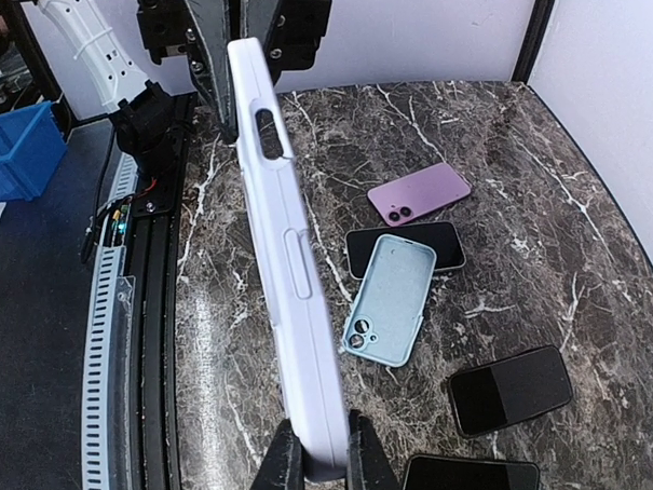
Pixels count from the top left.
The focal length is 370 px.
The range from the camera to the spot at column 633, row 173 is 477 mm.
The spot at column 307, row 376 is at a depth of 82 mm.
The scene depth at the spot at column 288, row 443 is 77 mm.
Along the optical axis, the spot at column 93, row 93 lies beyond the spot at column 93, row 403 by 257 mm.
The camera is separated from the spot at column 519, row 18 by 614 mm.
